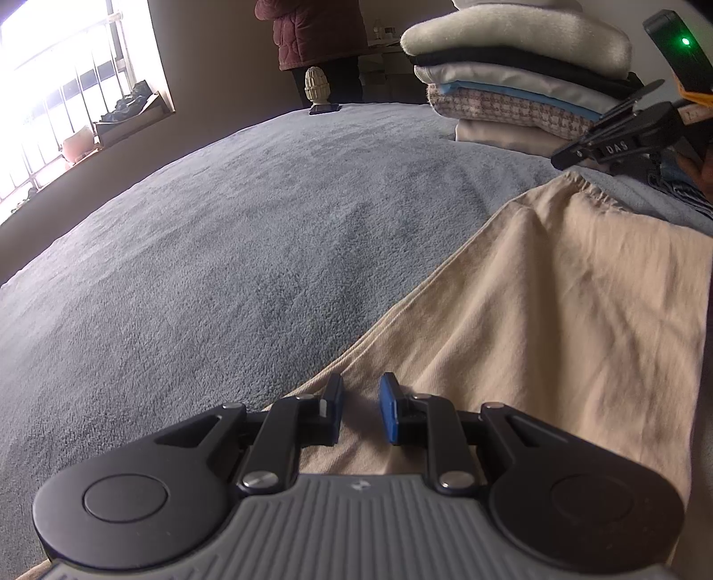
Q: Can you see whether the small ornament at (317, 84) or the grey-blue bed cover at (223, 245) is farther from the camera?
A: Given the small ornament at (317, 84) and the grey-blue bed cover at (223, 245), the farther one from the lens is the small ornament.
Q: Pick the farther one: the beige garment at (557, 312) or the maroon jacket at (311, 31).
A: Between the beige garment at (557, 312) and the maroon jacket at (311, 31), the object deeper in the scene is the maroon jacket.
Q: Estimate the true distance between the small ornament at (317, 84) and the beige garment at (557, 312). Report lengths in centimetres. No need to be exact.
A: The estimated distance from the beige garment at (557, 312) to the small ornament at (317, 84) is 104 centimeters.
Q: how far the maroon jacket at (311, 31) from the point at (140, 84)
Report lengths in centimetres. No need to be exact.
A: In the real scene, the maroon jacket at (311, 31) and the point at (140, 84) are separated by 104 centimeters, point to point.
Q: Distance from camera: which is greater, the point at (482, 489) or the point at (391, 168)?
A: Between the point at (391, 168) and the point at (482, 489), the one that lies farther from the camera is the point at (391, 168).
Q: Estimate the depth separation of the point at (214, 89) relative to the point at (514, 333). Report lengths in centimetres. No need to be exact.
A: With the point at (514, 333) set to zero depth, the point at (214, 89) sits at 99 centimeters.
Q: How far off is the grey-blue bed cover at (223, 245) from the point at (514, 333) (centimetres)? No need to be exact.
A: The distance separating the point at (514, 333) and the grey-blue bed cover at (223, 245) is roughly 24 centimeters.
